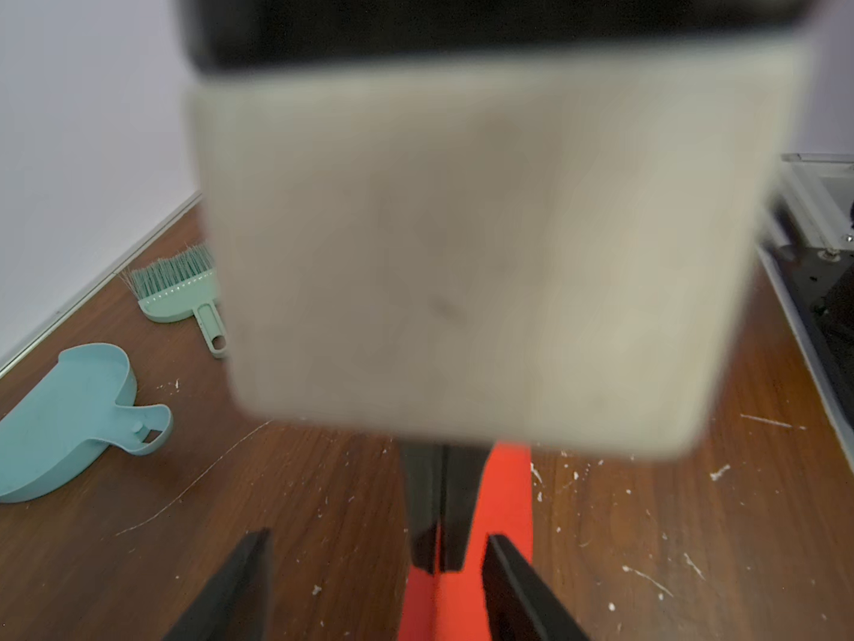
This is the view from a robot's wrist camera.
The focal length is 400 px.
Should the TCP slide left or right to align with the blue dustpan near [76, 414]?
Left!

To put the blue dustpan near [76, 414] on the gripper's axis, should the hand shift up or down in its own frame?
Down.

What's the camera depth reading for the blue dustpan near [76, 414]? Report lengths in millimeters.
352 mm.

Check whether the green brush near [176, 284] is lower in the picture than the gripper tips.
No.

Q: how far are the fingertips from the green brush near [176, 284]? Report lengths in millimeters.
Roughly 421 mm.

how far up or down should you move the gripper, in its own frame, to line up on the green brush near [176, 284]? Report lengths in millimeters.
Down: 90 mm.

